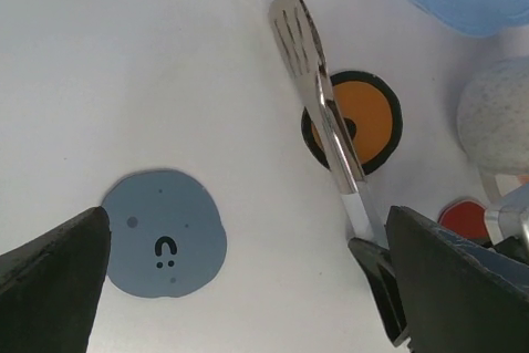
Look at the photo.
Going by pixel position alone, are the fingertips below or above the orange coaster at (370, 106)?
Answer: Below.
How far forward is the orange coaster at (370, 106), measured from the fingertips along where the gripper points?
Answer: About 19.3 cm.
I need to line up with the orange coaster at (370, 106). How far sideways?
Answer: 9.5 cm right.
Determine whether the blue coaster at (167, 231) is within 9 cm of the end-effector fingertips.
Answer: No.
